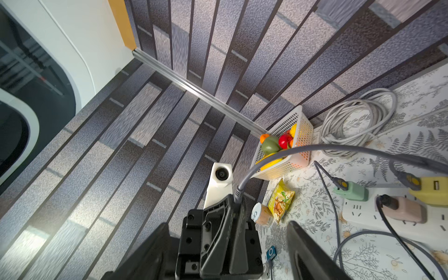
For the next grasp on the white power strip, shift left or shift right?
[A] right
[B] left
A

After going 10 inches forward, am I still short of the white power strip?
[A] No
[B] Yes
A

